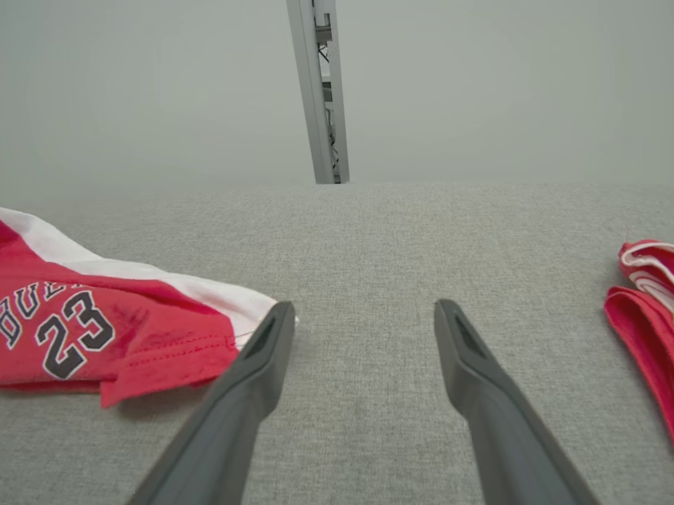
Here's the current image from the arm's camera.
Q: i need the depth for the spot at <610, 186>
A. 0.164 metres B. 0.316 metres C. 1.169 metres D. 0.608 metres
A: B
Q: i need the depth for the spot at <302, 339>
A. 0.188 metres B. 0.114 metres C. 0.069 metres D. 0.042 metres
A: A
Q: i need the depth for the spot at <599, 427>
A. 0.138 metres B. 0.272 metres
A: A
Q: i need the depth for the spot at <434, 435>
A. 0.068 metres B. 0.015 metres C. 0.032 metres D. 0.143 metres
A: D
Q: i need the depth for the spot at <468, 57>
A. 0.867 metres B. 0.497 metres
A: B
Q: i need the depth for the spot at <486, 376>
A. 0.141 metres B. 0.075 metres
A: B
